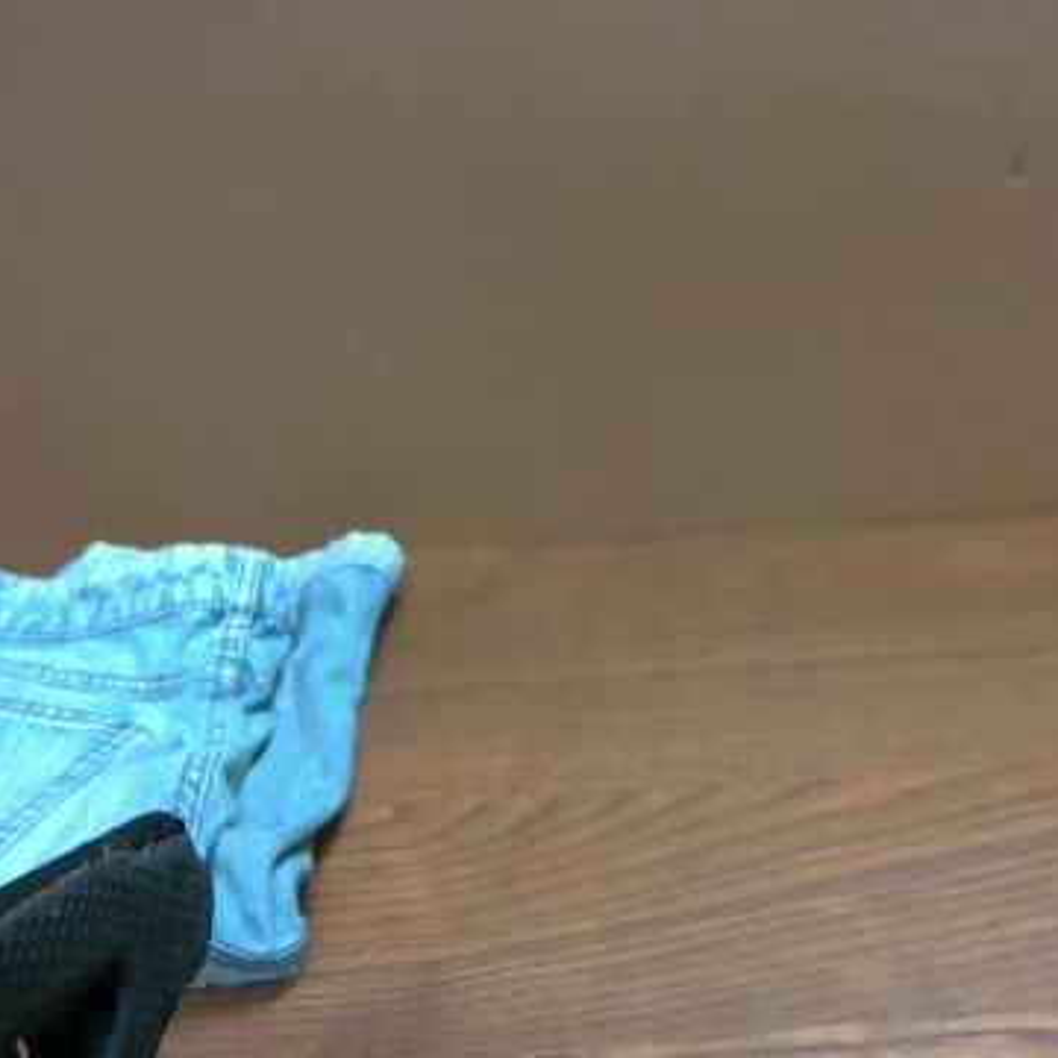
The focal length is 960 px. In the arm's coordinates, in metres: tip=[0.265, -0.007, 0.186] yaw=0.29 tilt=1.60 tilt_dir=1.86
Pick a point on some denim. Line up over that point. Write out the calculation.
Denim: pixel (95, 695)
Where the gripper would land: below the image
Offset right in the image ≈ -0.259 m
Offset up in the image ≈ 0.290 m
Image right, in the arm's axes = (cos(yaw), sin(yaw)) = (cos(0.29), sin(0.29)) = (0.958, 0.286)
Image up, in the arm's axes = (-sin(yaw), cos(yaw)) = (-0.286, 0.958)
Move = offset right × image right + offset up × image up = -0.259 × (0.958, 0.286) + 0.290 × (-0.286, 0.958) = (-0.331, 0.204) m
New position = tip + move = (0.265, -0.007) + (-0.331, 0.204) = (-0.066, 0.197) m
Distance to move = √((-0.331)² + 0.204²) = 0.389 m
Already lined up (within 0.02 m)? 0.389 ≥ 0.02, so no
